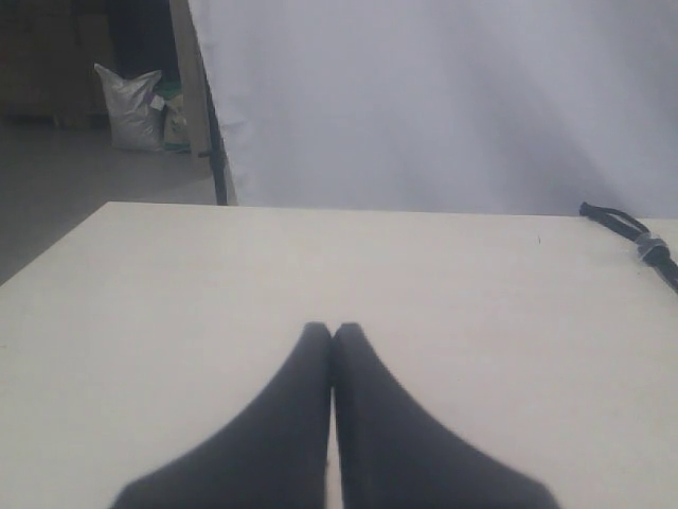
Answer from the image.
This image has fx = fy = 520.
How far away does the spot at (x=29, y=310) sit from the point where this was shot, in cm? 51.1 cm
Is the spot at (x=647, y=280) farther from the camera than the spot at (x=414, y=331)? yes
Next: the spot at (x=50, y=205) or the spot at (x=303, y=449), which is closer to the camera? the spot at (x=303, y=449)
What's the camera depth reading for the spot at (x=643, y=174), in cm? 99.0 cm
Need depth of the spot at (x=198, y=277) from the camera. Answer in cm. 56.9 cm
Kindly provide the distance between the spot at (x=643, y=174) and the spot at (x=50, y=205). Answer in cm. 271.7 cm
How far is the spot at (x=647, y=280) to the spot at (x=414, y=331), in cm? 27.9 cm
